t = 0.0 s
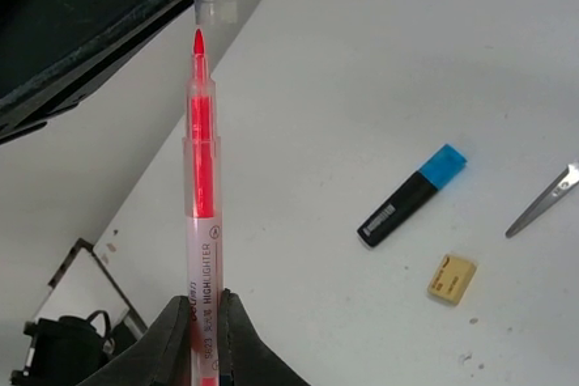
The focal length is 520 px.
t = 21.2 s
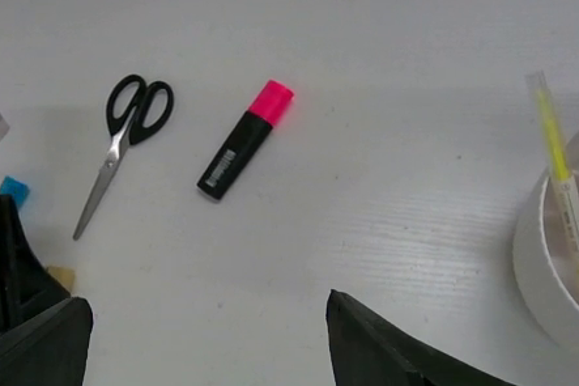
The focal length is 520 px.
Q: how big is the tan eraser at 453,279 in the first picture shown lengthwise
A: It measures roughly 4 cm.
